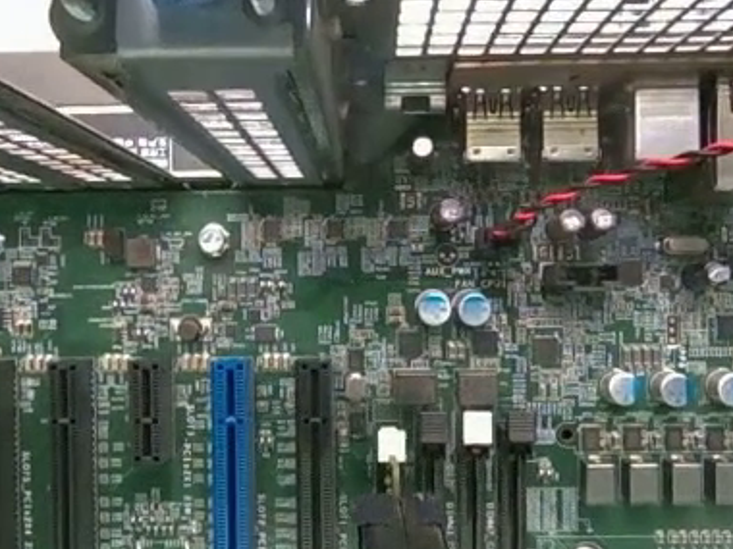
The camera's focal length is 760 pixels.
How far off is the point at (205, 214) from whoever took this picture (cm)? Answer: Roughly 19.3 centimetres from the viewpoint.
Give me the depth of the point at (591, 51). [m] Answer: 0.153 metres, roughly.
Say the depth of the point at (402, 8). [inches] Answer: It's 5.0 inches away.
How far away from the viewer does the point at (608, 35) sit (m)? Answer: Estimated at 0.144 metres.
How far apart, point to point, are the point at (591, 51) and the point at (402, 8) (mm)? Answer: That's roughly 47 millimetres.
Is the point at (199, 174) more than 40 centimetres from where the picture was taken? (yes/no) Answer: no
